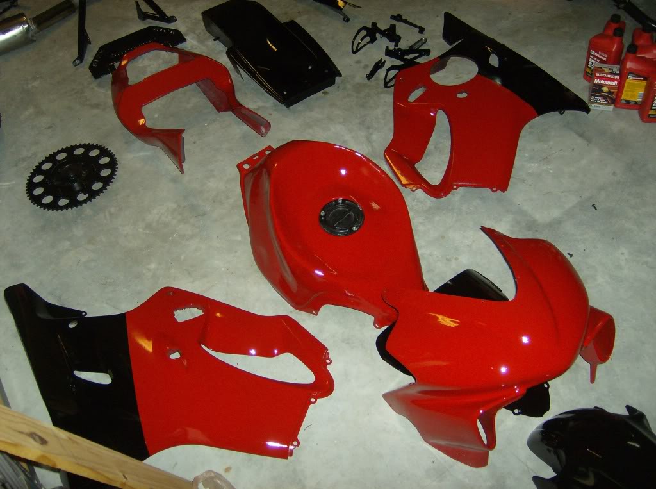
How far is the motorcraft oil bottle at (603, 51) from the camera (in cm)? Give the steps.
Opposite edges: (623, 28), (585, 80)
True span ≈ 21.3 cm
Span in the image = √((623 − 585)² + (80 − 28)²) = 64 px
Focal length ≈ 680 px
Depth = focal length × true span / span in the image = 680 × 21.3 / 64 = 226.3 cm
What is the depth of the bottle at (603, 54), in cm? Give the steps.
Opposite edges: (623, 28), (586, 81)
True span ≈ 21.3 cm
Span in the image = √((623 − 586)² + (81 − 28)²) = 65 px
Depth = focal length × true span / span in the image = 680 × 21.3 / 65 = 222.8 cm
